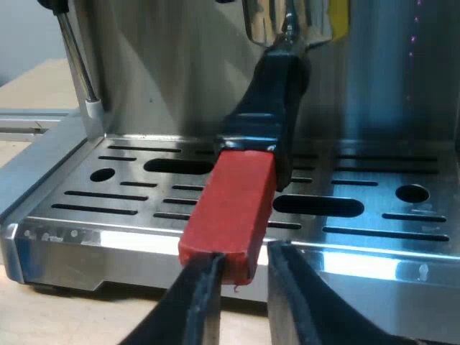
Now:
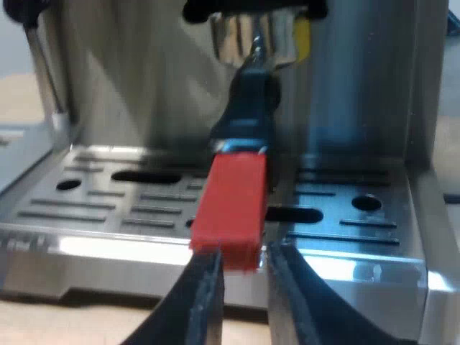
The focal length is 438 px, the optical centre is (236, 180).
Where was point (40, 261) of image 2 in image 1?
[74, 254]
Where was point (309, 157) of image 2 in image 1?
[348, 142]
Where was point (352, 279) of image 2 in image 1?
[395, 278]
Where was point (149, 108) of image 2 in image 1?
[181, 94]
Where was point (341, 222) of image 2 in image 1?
[383, 215]
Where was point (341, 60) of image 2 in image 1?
[385, 35]
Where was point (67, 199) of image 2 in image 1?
[101, 190]
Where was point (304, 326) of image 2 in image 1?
on the gripper
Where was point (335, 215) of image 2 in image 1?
[377, 208]
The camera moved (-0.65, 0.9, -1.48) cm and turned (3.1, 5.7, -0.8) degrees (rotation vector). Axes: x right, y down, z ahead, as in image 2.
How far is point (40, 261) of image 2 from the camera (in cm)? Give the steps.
Same point in image 1: (74, 254)
Lens distortion: small
With the camera's turn undone = (74, 254) rotated by (-3.1, -5.7, 0.8) degrees = (19, 280)
Disparity in x = 19 − 40 = -21 px
Pixels from centre = 19 − 236 = -217 px
Depth = (focal length × move right − pixels from centre × move ahead) / disparity = (438 × (-0.65) − (-217) × (-1.48)) / (-21) = (-284.7 − 321.16) / (-21) = -605.86 / (-21) = 28.9 cm
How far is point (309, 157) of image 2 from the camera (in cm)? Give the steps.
Same point in image 1: (348, 142)
Lens distortion: small
With the camera's turn undone = (348, 142) rotated by (-3.1, -5.7, 0.8) degrees = (303, 168)
Disparity in y = 168 − 157 = 11 px
Pixels from centre = 168 − 180 = -12 px
Depth = (focal length × move down − pixels from centre × move ahead) / disparity = (438 × 0.9 − (-12) × (-1.48)) / 11 = (394.2 − 17.76) / 11 = 376.44 / 11 = 34.2 cm
